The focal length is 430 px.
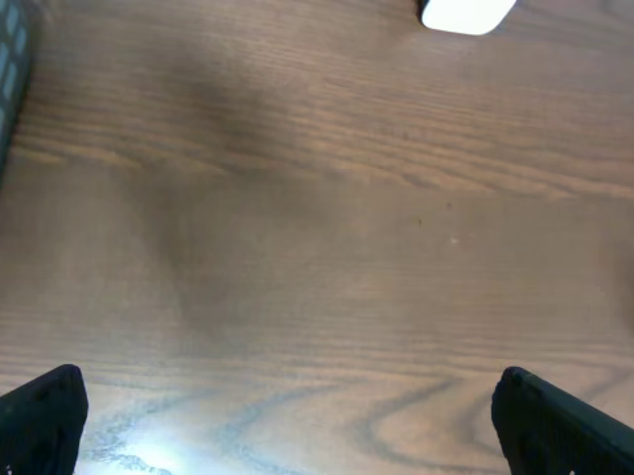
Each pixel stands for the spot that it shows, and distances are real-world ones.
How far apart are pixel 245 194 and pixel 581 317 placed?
0.354 meters

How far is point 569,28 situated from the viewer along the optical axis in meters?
0.527

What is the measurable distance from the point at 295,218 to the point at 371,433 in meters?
0.194

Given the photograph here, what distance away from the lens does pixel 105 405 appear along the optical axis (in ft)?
1.017

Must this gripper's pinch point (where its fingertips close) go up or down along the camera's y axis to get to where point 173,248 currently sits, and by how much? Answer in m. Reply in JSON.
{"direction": "up", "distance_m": 0.025}

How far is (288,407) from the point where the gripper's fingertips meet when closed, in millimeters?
273

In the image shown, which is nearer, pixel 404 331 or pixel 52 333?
pixel 52 333

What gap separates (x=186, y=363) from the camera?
0.333 metres

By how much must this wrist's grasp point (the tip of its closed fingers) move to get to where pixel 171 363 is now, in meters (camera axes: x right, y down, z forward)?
(-0.107, 0.065, 0.234)

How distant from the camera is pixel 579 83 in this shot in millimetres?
511

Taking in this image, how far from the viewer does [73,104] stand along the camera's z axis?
349 millimetres

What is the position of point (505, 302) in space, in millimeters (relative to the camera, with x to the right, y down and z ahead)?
(179, 63, 423)

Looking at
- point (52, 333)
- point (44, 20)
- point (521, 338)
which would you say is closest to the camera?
point (52, 333)

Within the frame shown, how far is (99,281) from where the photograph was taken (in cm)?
32.6

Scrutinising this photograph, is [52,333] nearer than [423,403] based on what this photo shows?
Yes

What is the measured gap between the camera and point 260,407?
0.341 metres

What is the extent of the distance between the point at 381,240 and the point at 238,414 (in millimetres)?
194

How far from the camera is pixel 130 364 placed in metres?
0.321

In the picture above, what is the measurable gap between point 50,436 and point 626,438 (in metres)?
0.102

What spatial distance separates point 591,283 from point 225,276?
0.370 m

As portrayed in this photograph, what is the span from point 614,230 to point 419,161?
0.233 m

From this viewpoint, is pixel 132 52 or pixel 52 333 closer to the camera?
pixel 52 333

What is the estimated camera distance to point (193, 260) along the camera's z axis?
35.0 centimetres

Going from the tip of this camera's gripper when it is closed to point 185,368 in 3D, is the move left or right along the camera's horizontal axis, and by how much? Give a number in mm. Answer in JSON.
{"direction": "left", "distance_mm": 96}

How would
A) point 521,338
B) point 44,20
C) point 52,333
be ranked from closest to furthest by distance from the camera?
point 52,333 → point 44,20 → point 521,338

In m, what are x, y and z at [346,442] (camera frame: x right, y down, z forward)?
(0.024, 0.169, 0.354)

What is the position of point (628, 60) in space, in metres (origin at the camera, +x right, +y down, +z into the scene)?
(0.375, -0.215, 0.542)
